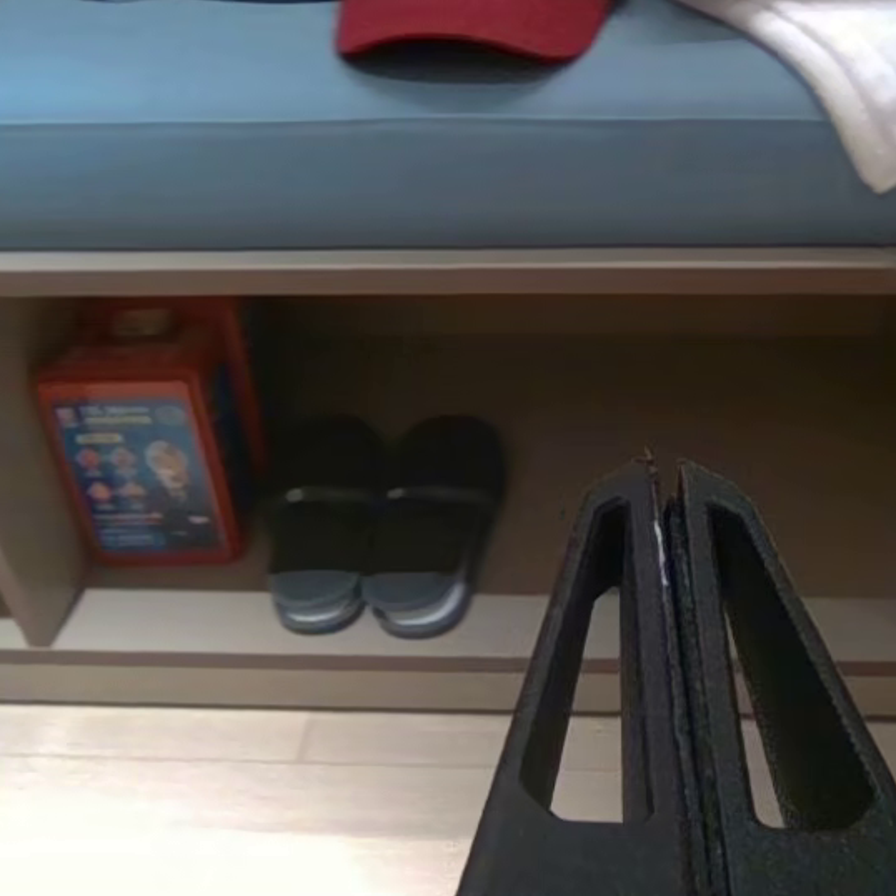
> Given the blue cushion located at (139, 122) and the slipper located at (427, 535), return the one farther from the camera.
The slipper.
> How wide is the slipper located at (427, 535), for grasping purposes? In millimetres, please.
Around 97 mm.
